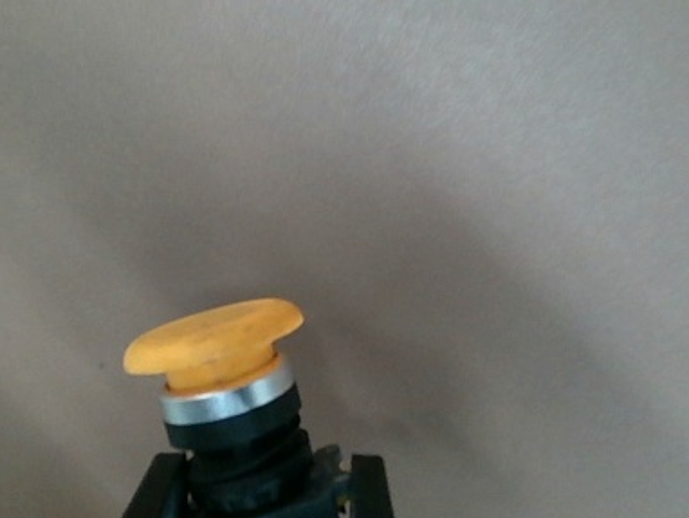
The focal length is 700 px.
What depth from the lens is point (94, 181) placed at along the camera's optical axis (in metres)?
0.207

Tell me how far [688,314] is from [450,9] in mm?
108

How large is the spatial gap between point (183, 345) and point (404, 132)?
0.089 meters

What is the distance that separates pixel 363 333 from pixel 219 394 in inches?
2.81

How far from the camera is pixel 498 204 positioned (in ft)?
0.649

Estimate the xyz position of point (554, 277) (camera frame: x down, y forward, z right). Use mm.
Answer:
(5, 200, 59)

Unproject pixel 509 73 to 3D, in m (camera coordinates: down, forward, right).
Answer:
(-0.051, 0.191, 0.045)

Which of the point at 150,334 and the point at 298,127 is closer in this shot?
the point at 150,334

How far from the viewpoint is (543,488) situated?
0.212m

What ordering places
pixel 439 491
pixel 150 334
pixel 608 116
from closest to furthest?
pixel 150 334, pixel 608 116, pixel 439 491

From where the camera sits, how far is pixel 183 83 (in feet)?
0.654

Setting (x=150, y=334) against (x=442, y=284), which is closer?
(x=150, y=334)

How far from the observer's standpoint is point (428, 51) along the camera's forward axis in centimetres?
19.2

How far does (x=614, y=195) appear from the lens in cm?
19.5

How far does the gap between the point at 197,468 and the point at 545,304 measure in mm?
108

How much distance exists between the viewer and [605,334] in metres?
0.202

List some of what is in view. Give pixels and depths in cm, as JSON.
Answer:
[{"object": "button", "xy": [217, 345], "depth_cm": 14.7}]

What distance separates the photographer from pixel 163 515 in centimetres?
13.4
